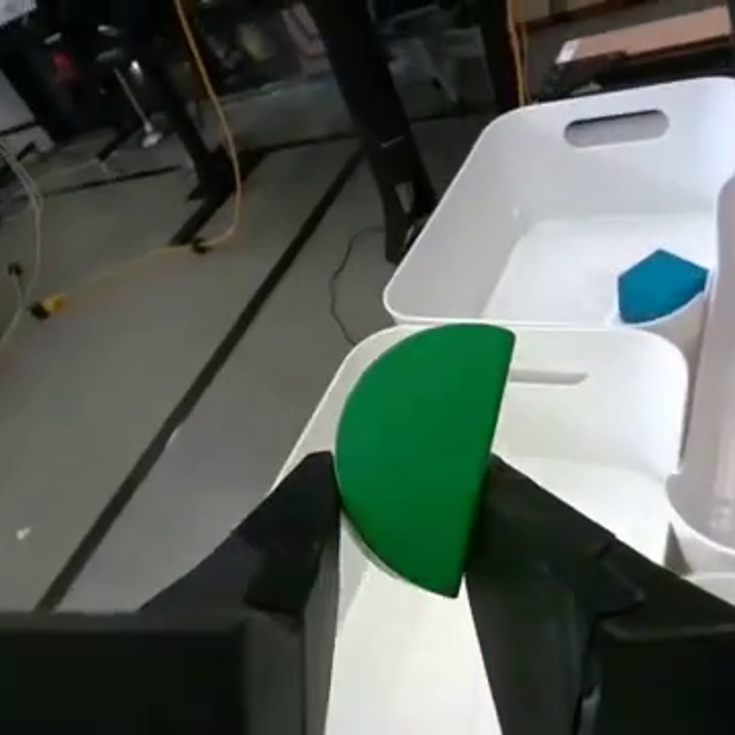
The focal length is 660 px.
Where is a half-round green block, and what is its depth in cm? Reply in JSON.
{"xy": [425, 454], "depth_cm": 9.2}
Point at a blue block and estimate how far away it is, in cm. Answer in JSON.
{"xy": [660, 282], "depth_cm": 32.8}
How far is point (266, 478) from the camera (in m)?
1.648
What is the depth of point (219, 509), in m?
1.638
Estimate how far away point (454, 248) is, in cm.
37.7
